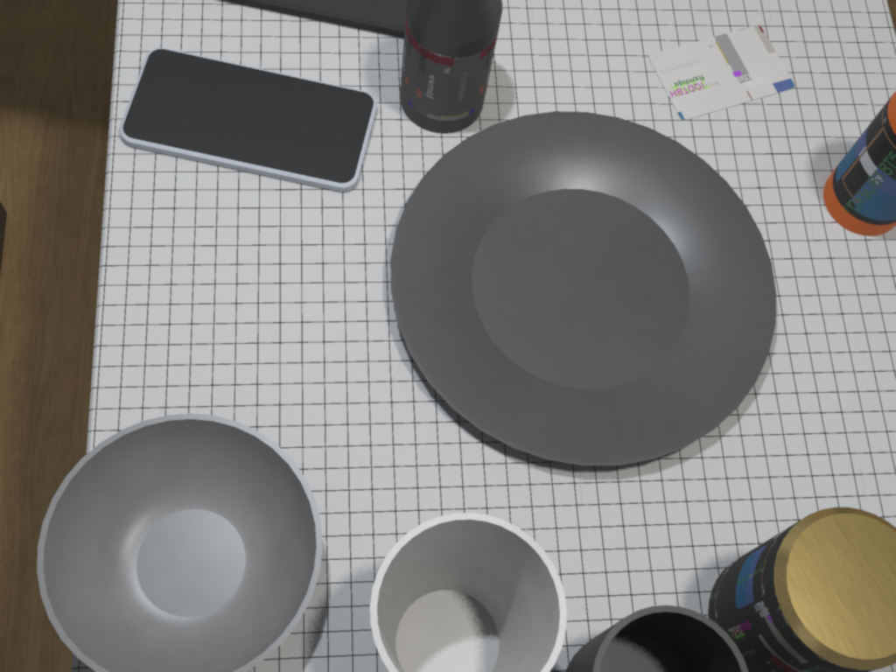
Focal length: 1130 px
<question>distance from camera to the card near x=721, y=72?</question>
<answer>Approx. 75.0 cm</answer>
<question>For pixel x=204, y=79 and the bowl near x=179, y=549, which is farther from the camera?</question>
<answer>Pixel x=204, y=79</answer>
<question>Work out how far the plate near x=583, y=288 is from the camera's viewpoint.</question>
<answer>Approx. 67.6 cm</answer>
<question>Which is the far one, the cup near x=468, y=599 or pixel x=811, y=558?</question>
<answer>The cup near x=468, y=599</answer>
